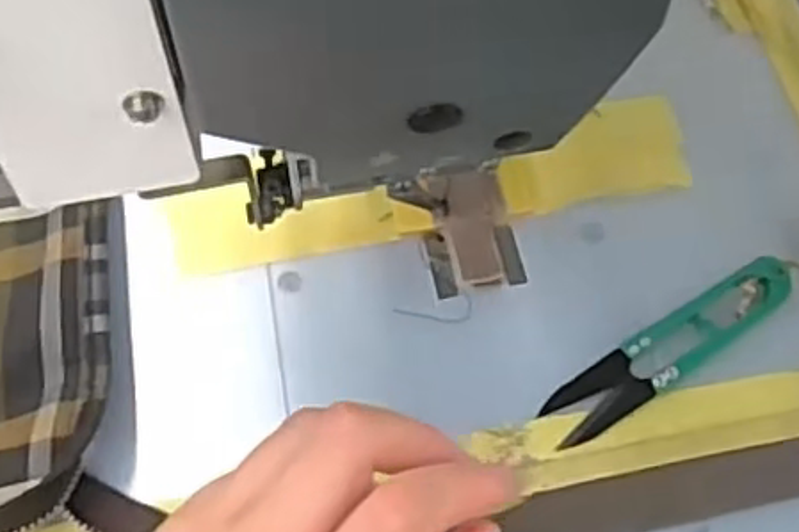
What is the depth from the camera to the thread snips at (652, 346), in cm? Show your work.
Edge pixels: (539, 418), (777, 257)
Real size parallel to the image plane ≈ 10.2 cm
Size in the image = √((777 - 539)² + (418 - 257)²) = 287 px
Focal length ≈ 1010 px
Depth = focal length · real size / size in the image = 1010 · 10.2 / 287 = 35.9 cm
